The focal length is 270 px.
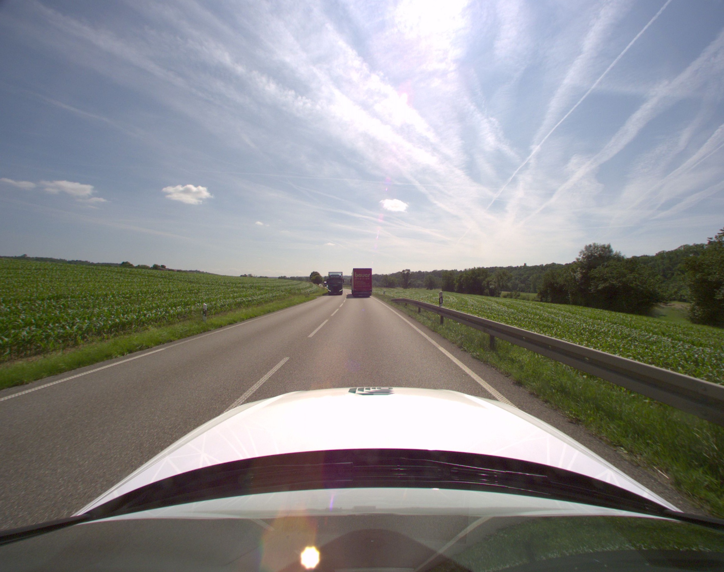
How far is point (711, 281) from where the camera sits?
28.6 m

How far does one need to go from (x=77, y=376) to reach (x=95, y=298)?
1903 cm

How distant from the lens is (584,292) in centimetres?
5612

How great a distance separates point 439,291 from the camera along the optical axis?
1008 cm

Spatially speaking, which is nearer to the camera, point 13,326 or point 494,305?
point 13,326

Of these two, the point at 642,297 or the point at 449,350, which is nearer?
the point at 449,350

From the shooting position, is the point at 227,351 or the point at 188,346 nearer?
the point at 227,351

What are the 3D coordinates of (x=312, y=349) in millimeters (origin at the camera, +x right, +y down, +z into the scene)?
(-1332, 1582, 6635)

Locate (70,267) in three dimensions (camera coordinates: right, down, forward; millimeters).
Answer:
(-43637, -2389, 39852)

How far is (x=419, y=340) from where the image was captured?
7483 mm

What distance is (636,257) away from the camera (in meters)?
43.1

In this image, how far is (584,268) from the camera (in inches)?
2104

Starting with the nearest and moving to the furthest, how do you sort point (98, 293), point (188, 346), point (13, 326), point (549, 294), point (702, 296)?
point (188, 346) < point (13, 326) < point (98, 293) < point (702, 296) < point (549, 294)

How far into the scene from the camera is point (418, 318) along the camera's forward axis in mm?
11768

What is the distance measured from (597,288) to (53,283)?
71635 mm

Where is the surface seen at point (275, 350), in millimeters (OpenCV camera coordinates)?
(-2191, 1571, 6482)

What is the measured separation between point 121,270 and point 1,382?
56.5 metres

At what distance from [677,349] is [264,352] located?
57.9 feet

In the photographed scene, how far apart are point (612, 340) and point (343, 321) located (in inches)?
564

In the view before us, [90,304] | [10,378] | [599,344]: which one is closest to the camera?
[10,378]

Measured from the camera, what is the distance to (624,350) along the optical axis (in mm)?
12168

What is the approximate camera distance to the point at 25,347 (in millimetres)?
8869

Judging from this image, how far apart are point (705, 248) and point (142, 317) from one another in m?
51.6
